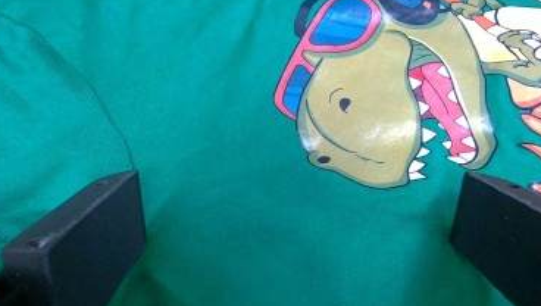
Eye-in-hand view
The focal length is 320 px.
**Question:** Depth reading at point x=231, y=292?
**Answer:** 8.3cm

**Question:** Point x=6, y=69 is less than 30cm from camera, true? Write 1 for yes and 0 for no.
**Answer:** 1

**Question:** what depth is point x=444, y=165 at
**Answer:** 10.5cm

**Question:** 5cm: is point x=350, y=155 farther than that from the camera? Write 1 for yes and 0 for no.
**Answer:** 1

